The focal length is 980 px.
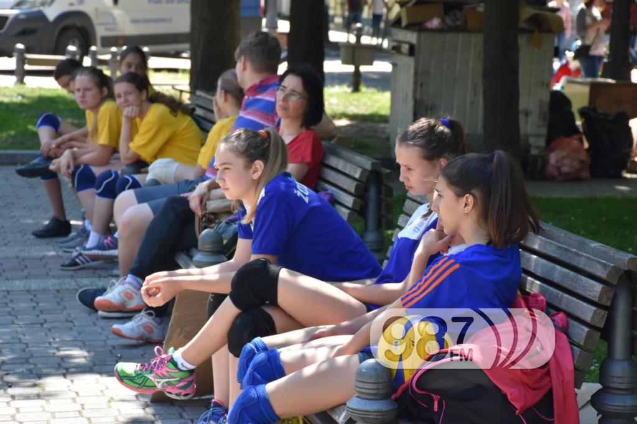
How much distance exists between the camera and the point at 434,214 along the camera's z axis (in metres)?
3.88

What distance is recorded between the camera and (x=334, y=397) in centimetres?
330

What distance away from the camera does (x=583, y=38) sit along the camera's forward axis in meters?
17.6

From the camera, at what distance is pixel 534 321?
3172 mm

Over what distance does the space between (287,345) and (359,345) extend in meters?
0.35

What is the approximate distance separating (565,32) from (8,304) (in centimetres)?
1730

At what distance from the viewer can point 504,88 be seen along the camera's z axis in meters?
9.46

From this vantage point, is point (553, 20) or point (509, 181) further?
point (553, 20)

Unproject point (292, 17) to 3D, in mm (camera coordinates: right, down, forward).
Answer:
(-287, -2115, 10609)

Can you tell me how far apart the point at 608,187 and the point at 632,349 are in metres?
7.50

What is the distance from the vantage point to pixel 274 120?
237 inches

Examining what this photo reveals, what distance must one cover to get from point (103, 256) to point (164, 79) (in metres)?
12.4

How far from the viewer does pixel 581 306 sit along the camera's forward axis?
3195 mm

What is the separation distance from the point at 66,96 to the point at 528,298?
14.1m

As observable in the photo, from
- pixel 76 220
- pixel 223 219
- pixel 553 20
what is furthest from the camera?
pixel 553 20

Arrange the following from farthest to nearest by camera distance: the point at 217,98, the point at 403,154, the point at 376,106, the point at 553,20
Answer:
the point at 376,106, the point at 553,20, the point at 217,98, the point at 403,154

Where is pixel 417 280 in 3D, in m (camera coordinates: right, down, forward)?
(0.38, 0.26, 3.74)

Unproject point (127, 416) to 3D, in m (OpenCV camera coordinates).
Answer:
(-0.87, 0.94, 4.48)

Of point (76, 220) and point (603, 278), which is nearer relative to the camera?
point (603, 278)

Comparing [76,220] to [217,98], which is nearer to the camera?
[217,98]

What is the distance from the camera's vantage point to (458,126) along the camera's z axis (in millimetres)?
3996

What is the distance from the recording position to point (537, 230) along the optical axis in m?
3.41

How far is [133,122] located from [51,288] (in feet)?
4.89
